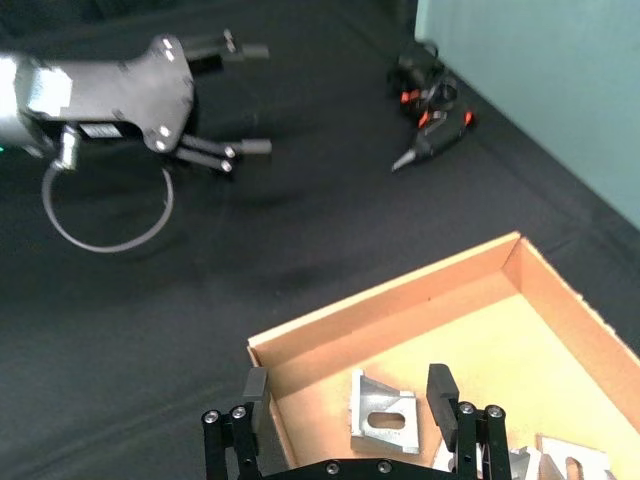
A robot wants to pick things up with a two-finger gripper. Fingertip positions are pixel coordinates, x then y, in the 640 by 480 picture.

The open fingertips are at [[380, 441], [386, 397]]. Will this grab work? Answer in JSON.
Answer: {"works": false, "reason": "too_narrow"}

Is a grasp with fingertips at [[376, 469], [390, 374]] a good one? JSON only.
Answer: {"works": true}

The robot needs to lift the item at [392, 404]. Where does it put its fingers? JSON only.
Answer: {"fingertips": [[368, 474], [374, 365]]}

